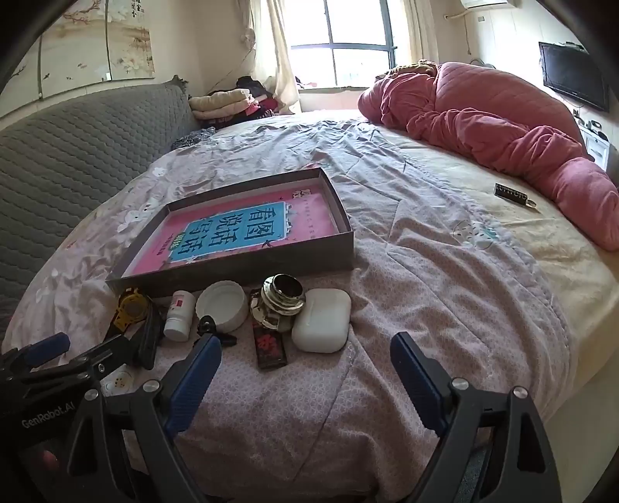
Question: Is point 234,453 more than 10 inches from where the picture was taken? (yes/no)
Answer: No.

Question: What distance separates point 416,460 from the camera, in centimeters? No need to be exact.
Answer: Somewhere near 10 centimeters.

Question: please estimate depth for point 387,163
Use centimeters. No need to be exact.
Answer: Maybe 46 centimeters.

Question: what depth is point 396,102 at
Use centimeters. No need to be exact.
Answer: It's about 71 centimeters away.

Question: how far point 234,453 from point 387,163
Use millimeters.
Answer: Close to 545 millimeters.

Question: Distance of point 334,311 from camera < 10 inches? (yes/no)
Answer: Yes.

